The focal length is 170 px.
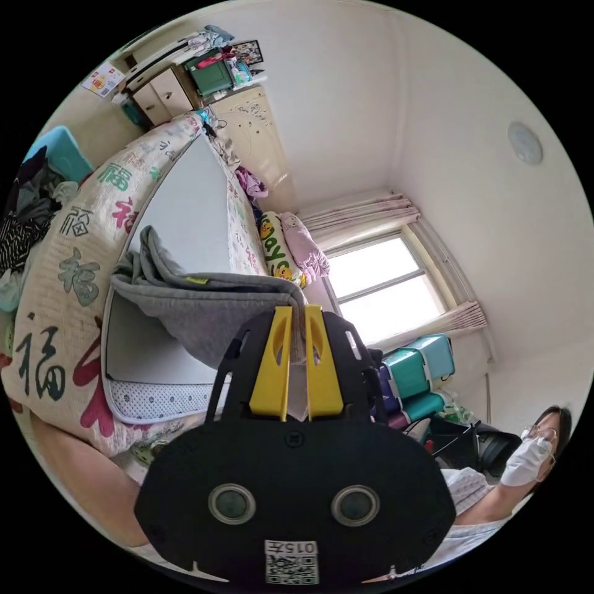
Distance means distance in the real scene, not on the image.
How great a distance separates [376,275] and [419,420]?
75.82 inches

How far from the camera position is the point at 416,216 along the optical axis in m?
2.22

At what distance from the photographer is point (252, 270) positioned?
1121 millimetres

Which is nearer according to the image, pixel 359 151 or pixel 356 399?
pixel 356 399

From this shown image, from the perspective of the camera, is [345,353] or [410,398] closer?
[345,353]

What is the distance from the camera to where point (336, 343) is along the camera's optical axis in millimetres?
90

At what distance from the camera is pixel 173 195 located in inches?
16.17

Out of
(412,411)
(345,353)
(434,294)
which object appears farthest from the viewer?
(434,294)

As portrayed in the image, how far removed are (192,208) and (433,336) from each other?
6.656ft

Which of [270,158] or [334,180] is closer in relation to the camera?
[270,158]

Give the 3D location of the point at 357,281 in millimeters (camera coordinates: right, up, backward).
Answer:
(828, 297, -2357)

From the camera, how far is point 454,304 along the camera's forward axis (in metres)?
1.83

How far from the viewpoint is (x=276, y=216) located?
191.5 centimetres

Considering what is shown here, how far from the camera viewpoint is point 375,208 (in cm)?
230.3

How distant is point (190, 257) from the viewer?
0.45 metres

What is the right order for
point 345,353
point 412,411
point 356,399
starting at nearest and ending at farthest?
1. point 356,399
2. point 345,353
3. point 412,411

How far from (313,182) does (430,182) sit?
1.76 meters

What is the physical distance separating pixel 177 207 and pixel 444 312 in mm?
2913

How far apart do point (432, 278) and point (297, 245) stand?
2078mm

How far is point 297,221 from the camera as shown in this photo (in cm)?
183.9

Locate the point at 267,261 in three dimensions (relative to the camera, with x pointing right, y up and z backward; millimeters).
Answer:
(-323, 415, -1716)

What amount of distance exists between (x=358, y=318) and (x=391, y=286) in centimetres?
69.1

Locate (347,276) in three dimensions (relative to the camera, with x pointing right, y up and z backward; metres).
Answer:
(0.690, 0.373, -2.414)
